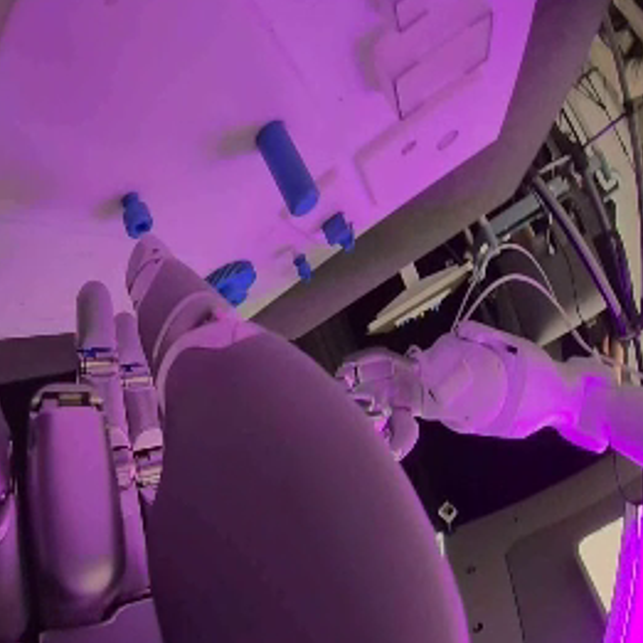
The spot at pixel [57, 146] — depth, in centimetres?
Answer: 9.5
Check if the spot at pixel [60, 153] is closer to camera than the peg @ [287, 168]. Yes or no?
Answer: yes
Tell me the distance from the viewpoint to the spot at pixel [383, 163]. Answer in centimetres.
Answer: 27.7
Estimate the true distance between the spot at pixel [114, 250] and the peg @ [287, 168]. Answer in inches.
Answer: 4.1
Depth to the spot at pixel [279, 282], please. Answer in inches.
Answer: 16.0
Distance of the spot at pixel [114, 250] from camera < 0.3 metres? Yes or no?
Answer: yes
